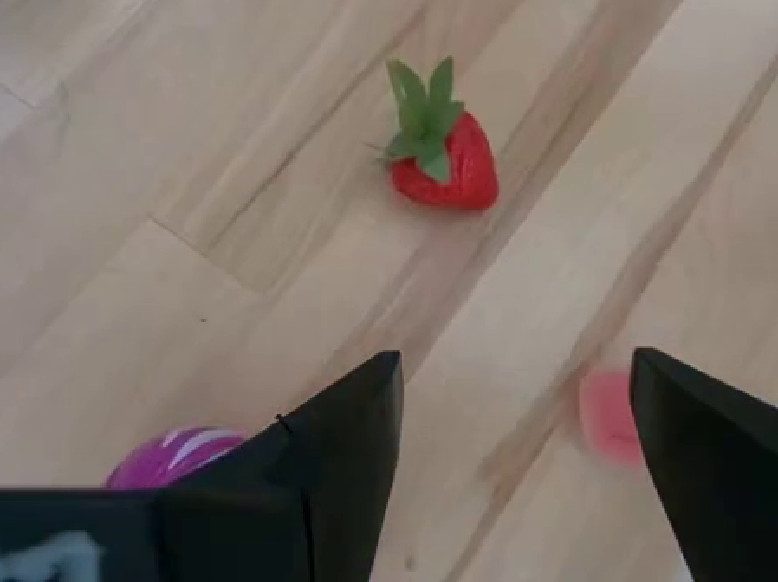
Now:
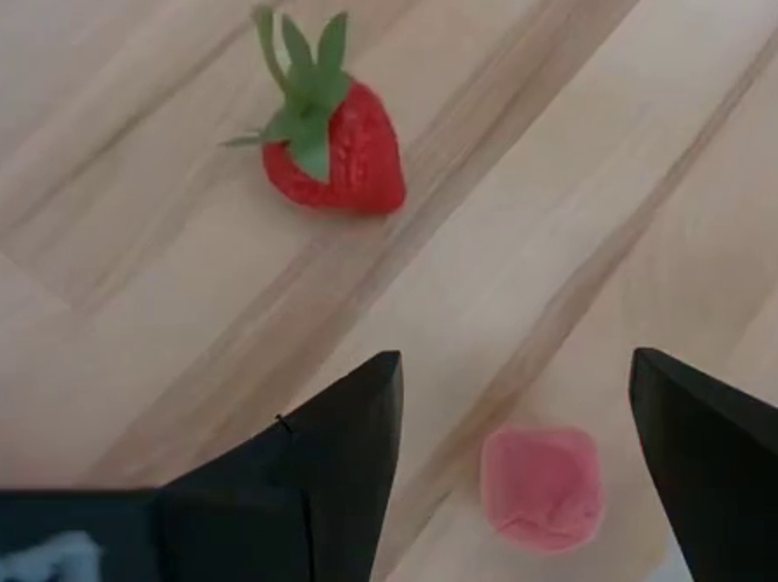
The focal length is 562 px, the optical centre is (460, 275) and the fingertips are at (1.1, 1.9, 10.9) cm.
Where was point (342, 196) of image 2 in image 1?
[454, 195]
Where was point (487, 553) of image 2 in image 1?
[588, 475]
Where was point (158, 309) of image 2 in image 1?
[322, 293]
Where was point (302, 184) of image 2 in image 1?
[426, 188]
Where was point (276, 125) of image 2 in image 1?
[397, 146]
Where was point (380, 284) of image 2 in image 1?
[484, 262]
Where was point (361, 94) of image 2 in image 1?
[466, 118]
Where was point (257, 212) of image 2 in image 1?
[388, 213]
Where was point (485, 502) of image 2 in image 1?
[586, 430]
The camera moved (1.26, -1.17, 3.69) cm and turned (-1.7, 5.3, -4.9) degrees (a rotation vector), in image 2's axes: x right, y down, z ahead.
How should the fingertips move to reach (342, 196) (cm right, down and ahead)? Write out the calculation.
In image 1: (454, 195)
Lens distortion: small
Corrected for the turn = (454, 195) rotated by (1.7, -5.3, 4.9) degrees = (409, 175)
Parallax in x = 409 - 342 = 67 px
Pixels from centre = 409 - 460 = -51 px
Depth = (focal length * move right - pixels from centre * move ahead) / parallax = (562 * 1.26 - (-51) * 3.69) / 67 = (708.12 - (-188.19)) / 67 = 896.31 / 67 = 13.4 cm
Right of the camera = (x - centre x) * depth / focal length = (342 - 460) * 13.4 / 562 = -2.8 cm
Down from the camera = (y - centre y) * depth / focal length = (196 - 275) * 13.4 / 562 = -1.9 cm
From the fingertips = (right, down, depth) - fingertips = (-2.8, -1.9, 13.4) - (1.1, 1.9, 10.9) = (-3.9, -3.8, 2.5) cm
If I closed now, would that point be between the fingertips? no
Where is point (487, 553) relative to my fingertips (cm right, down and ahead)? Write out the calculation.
In image 1: (588, 475)
Lens distortion: small
Corrected for the turn = (588, 475) rotated by (1.7, -5.3, 4.9) degrees = (517, 461)
Parallax in y = 461 - 553 = -92 px
Pixels from centre = 461 - 275 = 186 px
Depth = (focal length * move down - pixels from centre * move ahead) / parallax = (562 * (-1.17) - 186 * 3.69) / (-92) = (-657.54 - 686.34) / (-92) = -1343.88 / (-92) = 14.6 cm
Right of the camera = (x - centre x) * depth / focal length = (487 - 460) * 14.6 / 562 = 0.7 cm
Down from the camera = (y - centre y) * depth / focal length = (553 - 275) * 14.6 / 562 = 7.2 cm
From the fingertips = (right, down, depth) - fingertips = (0.7, 7.2, 14.6) - (1.1, 1.9, 10.9) = (-0.4, 5.3, 3.7) cm
If I closed now, would that point be between the fingertips? no
